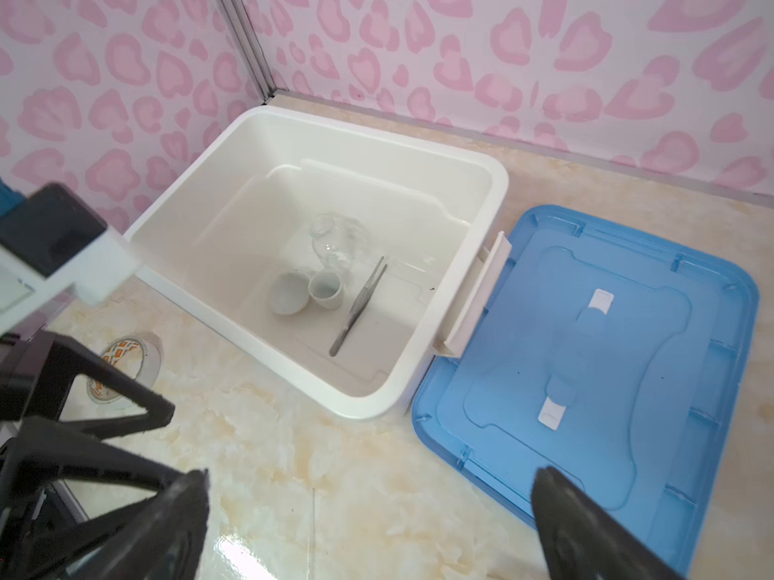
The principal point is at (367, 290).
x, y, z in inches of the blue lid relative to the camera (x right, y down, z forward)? [9.1, 3.1, 13.4]
